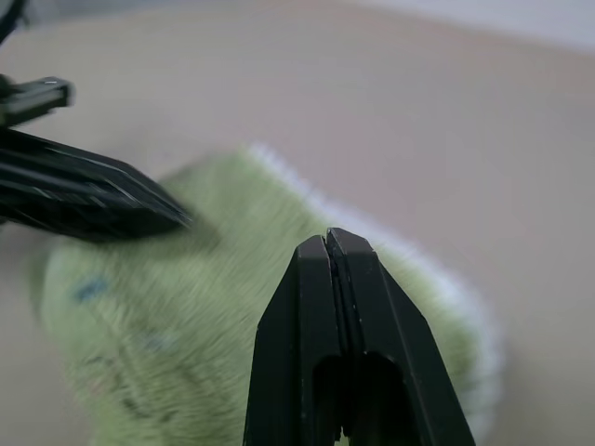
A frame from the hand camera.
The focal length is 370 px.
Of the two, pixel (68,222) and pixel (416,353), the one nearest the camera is pixel (416,353).
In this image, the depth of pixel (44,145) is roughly 141 millimetres.
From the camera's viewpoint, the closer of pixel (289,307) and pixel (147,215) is pixel (289,307).
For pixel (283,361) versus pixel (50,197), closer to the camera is pixel (283,361).
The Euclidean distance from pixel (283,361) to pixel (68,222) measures 118 millimetres.
